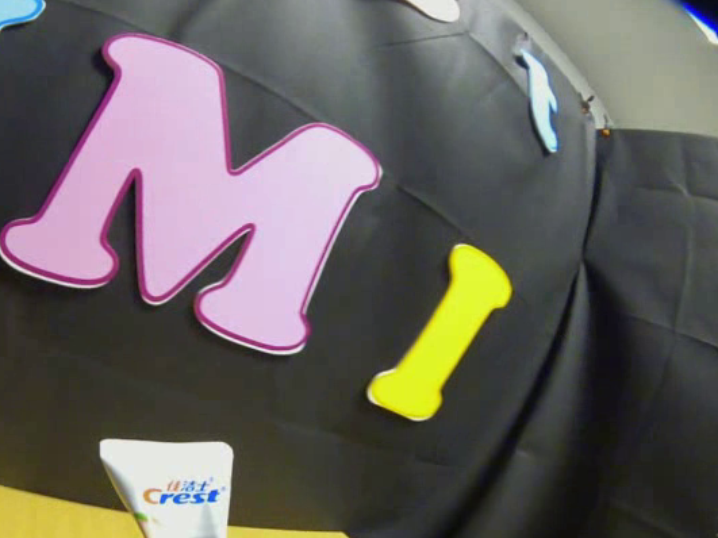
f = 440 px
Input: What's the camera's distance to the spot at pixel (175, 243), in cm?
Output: 41.6 cm
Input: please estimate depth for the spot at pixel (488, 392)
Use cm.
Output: 73.2 cm
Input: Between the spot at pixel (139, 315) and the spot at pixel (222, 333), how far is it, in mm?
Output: 95 mm
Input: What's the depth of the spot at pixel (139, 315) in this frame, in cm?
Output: 40.3 cm
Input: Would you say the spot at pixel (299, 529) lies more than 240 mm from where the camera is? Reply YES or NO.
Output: YES
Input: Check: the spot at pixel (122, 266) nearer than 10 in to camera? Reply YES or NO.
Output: NO
